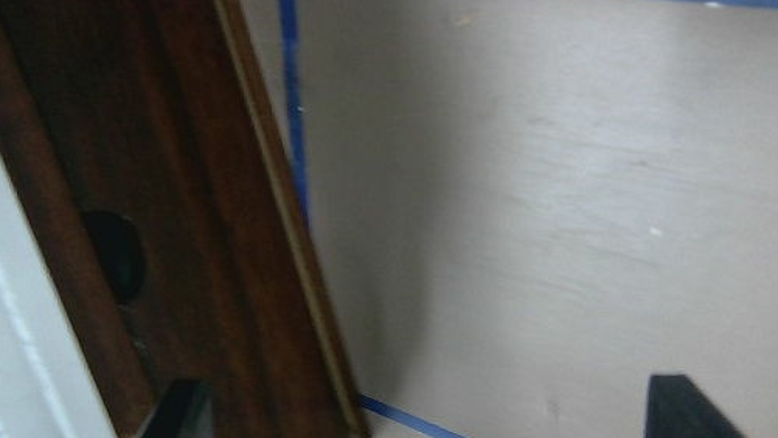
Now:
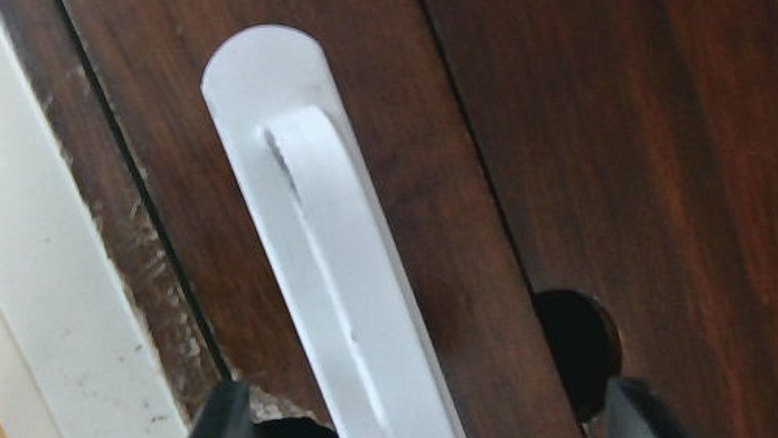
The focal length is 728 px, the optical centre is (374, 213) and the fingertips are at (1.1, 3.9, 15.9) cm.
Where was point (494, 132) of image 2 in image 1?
[50, 95]
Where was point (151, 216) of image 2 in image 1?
out of view
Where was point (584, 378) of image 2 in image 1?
[122, 273]
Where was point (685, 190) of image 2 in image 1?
[178, 146]
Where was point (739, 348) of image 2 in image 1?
[215, 250]
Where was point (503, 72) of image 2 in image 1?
[54, 51]
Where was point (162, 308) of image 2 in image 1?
out of view
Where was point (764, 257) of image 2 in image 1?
[225, 192]
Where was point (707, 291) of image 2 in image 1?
[193, 213]
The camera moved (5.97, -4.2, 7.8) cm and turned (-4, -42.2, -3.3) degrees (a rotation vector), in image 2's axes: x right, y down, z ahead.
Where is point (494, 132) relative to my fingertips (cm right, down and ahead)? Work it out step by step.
Same point in image 1: (50, 95)
Lens distortion: small
Corrected for the turn = (50, 95) rotated by (4, 42.2, 3.3) degrees = (622, 43)
Parallax in x = 622 - 494 = 128 px
Pixels from centre = 622 - 374 = 248 px
Depth = (focal length × move right - pixels from centre × move ahead) / parallax = (728 × 5.97 - 248 × 7.8) / 128 = (4346.16 - 1934.4) / 128 = 2411.76 / 128 = 18.8 cm
Right of the camera = (x - centre x) × depth / focal length = (494 - 374) × 18.8 / 728 = 3.1 cm
Down from the camera = (y - centre y) × depth / focal length = (132 - 213) × 18.8 / 728 = -2.1 cm
From the fingertips = (right, down, depth) - fingertips = (3.1, -2.1, 18.8) - (1.1, 3.9, 15.9) = (2.0, -6.0, 2.9) cm
Between the fingers? no
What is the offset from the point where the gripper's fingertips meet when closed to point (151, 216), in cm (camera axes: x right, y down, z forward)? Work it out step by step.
Same point in image 1: out of view, so can't triangulate
Estimated depth ≈ 17.4 cm
Right of the camera = (x - centre x) × depth / focal length = (151 - 374) × 17.4 / 728 = -5.3 cm
Down from the camera = (y - centre y) × depth / focal length = (216 - 213) × 17.4 / 728 = 0.1 cm
From the fingertips = (right, down, depth) - fingertips = (-5.3, 0.1, 17.4) - (1.1, 3.9, 15.9) = (-6.4, -3.8, 1.5) cm
Between the fingers? no
